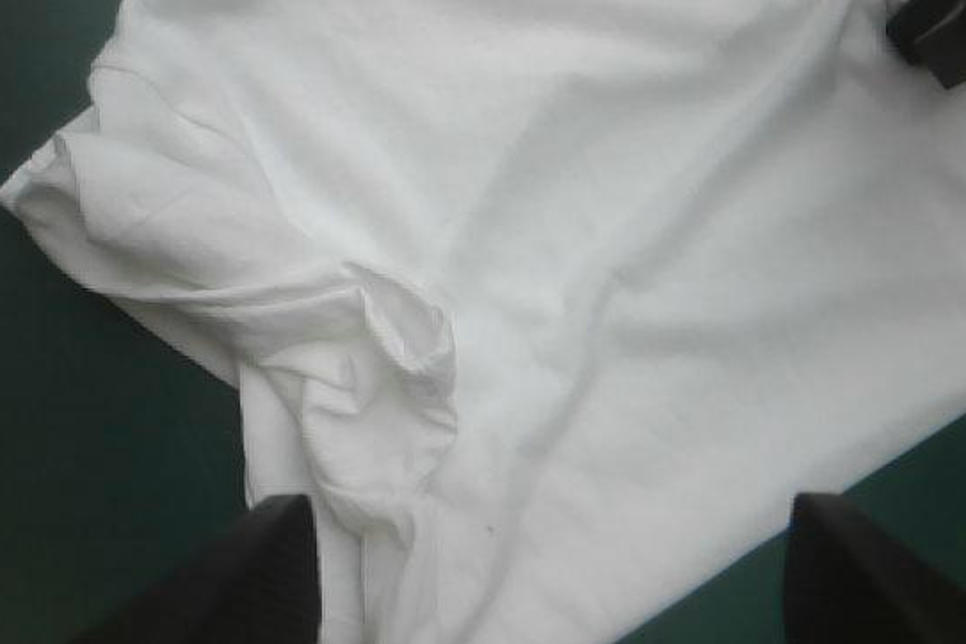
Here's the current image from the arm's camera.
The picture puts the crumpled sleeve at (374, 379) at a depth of 31.4 centimeters.
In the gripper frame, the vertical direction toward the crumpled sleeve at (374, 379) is down.
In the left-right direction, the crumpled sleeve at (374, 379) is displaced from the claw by 6.3 centimeters left.
